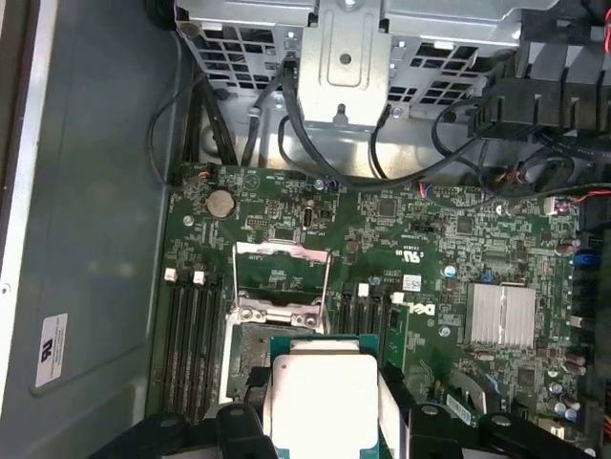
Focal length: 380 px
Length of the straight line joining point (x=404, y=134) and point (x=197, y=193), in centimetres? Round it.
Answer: approx. 17 centimetres
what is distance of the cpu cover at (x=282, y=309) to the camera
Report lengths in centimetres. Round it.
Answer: approx. 27 centimetres
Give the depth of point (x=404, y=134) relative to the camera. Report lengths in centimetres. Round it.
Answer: approx. 30 centimetres
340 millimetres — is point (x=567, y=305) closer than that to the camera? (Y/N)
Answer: Y
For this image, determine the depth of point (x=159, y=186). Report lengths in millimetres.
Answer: approx. 271 millimetres
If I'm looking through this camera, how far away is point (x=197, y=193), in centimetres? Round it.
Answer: approx. 28 centimetres
